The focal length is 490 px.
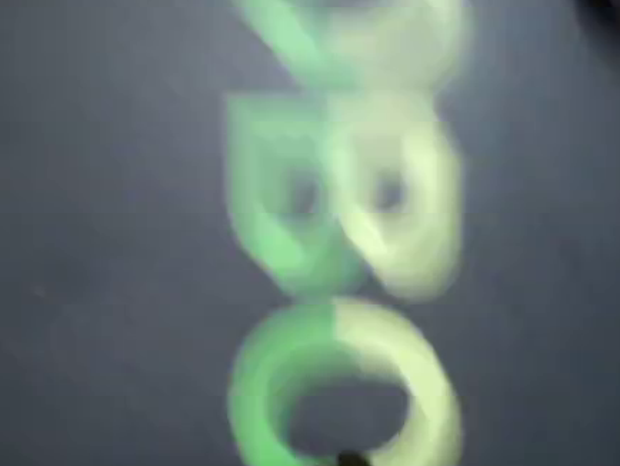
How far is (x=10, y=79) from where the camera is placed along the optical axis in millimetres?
83

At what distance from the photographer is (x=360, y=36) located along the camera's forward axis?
9.7 centimetres

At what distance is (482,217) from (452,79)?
0.088 ft

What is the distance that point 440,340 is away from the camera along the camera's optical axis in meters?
0.096

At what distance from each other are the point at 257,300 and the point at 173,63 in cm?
4.5

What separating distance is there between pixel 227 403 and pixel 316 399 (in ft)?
0.054

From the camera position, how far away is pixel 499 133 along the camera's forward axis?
0.099 meters

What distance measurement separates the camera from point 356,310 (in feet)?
0.308

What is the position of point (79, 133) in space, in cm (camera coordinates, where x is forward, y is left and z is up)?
(8.5, 4.0, 1.7)

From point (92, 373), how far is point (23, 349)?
0.012 metres

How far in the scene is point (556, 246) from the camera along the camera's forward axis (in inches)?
3.95

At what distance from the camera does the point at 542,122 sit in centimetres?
10.0

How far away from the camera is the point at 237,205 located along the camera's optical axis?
9.1 cm

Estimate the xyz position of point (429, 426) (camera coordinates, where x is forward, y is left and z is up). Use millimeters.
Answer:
(95, -23, -37)

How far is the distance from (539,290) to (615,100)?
1.54 inches

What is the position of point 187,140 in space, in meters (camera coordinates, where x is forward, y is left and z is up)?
(0.090, 0.022, 0.017)

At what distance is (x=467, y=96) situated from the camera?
3.90 inches
